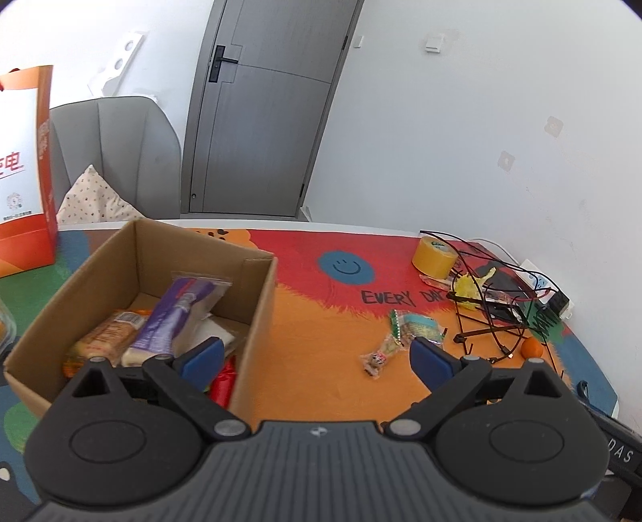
Seen from the camera, pixel 448,461 lies at a depth of 0.05m.
From the lens, pixel 372,400 is about 0.28m away.
The vector from pixel 393,93 to pixel 297,28 has a length of 0.78m.
Along the camera's viewing axis, pixel 297,28 is 1.34m out.
The estimated depth of pixel 339,25 from the camera is 1.38m.
Of the two, pixel 393,93 and pixel 559,345, the farther is pixel 393,93.
By my estimate, pixel 233,88 is 1.46m from the camera.
The distance separating pixel 372,400 and pixel 559,345 is roughly 0.48m.
